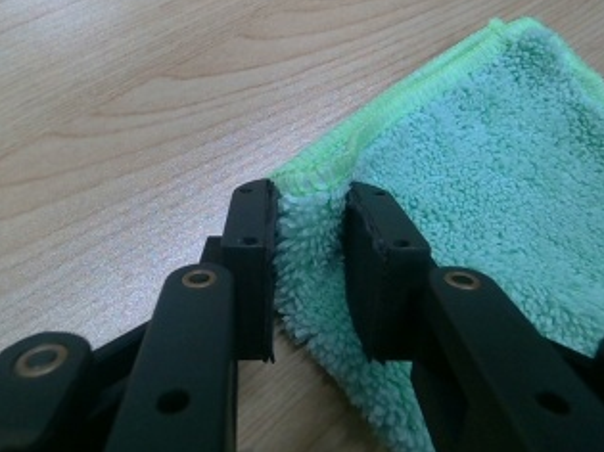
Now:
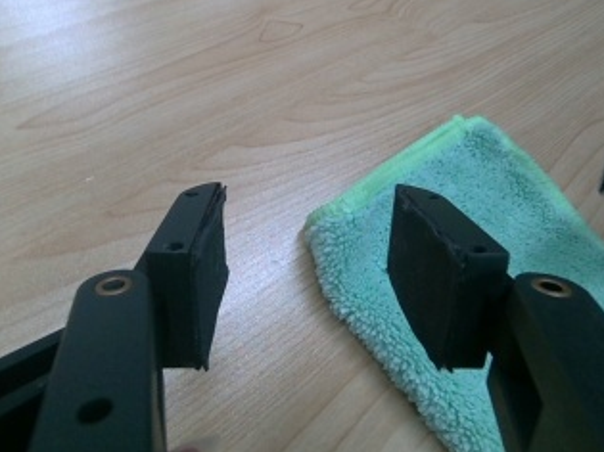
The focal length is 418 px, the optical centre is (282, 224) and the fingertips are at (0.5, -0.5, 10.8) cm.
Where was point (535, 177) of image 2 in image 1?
out of view
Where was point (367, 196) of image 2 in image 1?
[353, 153]
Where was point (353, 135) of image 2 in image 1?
[341, 57]
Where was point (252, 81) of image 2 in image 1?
out of view
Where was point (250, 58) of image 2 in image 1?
out of view
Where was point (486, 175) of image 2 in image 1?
[533, 110]
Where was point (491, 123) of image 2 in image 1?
[548, 28]
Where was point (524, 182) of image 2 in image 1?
[591, 120]
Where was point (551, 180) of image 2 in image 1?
out of view
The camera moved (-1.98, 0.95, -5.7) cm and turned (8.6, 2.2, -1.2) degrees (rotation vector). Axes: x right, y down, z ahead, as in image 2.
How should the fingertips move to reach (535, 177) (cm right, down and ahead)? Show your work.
Same point in image 1: out of view, so can't triangulate
Depth ≈ 20.1 cm
Right of the camera = (x - centre x) * depth / focal length = (535 - 282) * 20.1 / 418 = 12.2 cm
Down from the camera = (y - centre y) * depth / focal length = (177 - 224) * 20.1 / 418 = -2.3 cm
Offset = (right, down, depth) - fingertips = (12.2, -2.3, 20.1) - (0.5, -0.5, 10.8) = (11.7, -1.8, 9.3) cm
Between the fingers? no
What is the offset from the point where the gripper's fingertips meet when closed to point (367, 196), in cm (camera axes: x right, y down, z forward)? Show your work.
Same point in image 1: (353, 153)
Lens distortion: small
Without the rotation = (353, 153) rotated by (-8.6, -2.2, 1.2) degrees = (336, 218)
Shift in x = 336 - 367 = -31 px
Pixels from centre = 336 - 282 = 54 px
Depth = (focal length * move right - pixels from centre * move ahead) / shift = (418 * (-1.98) - 54 * (-5.7)) / (-31) = (-827.64 - (-307.8)) / (-31) = -519.84 / (-31) = 16.8 cm
Right of the camera = (x - centre x) * depth / focal length = (367 - 282) * 16.8 / 418 = 3.4 cm
Down from the camera = (y - centre y) * depth / focal length = (196 - 224) * 16.8 / 418 = -1.1 cm
Offset = (right, down, depth) - fingertips = (3.4, -1.1, 16.8) - (0.5, -0.5, 10.8) = (2.9, -0.6, 6.0) cm
Between the fingers? no
